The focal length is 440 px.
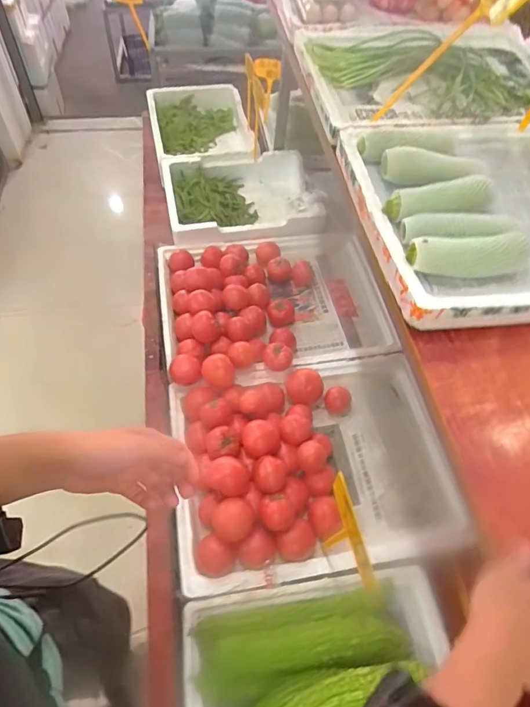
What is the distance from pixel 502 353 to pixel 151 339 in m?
0.800

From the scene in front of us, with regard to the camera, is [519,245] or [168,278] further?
[168,278]

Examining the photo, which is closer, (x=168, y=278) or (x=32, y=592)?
(x=32, y=592)

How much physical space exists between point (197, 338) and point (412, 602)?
695 millimetres

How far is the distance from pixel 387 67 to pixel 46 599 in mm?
1224

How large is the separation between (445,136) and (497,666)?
2.774ft

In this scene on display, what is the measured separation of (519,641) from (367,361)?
2.395 ft

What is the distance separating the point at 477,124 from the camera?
0.887 m

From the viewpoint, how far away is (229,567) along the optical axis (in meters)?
0.811

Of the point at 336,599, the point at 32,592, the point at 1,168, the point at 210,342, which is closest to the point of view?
the point at 32,592

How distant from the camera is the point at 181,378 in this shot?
100.3 cm

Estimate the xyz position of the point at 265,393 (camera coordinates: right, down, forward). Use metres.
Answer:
(0.002, 0.087, 0.959)

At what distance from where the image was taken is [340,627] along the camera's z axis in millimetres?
703

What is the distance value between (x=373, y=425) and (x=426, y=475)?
153 mm

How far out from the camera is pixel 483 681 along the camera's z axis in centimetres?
37.2

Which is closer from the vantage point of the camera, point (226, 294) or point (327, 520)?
point (327, 520)

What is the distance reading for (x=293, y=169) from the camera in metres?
1.516

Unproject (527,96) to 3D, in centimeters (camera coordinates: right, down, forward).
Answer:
(59.7, -58.3, 100.8)

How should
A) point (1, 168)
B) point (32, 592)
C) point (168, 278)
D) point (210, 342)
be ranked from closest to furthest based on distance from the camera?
1. point (32, 592)
2. point (210, 342)
3. point (168, 278)
4. point (1, 168)

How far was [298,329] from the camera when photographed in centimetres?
115.0

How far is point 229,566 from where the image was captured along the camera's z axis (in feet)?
2.665

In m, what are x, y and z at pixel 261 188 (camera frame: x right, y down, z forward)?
(-0.013, -0.573, 1.535)

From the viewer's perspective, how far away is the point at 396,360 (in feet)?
3.535
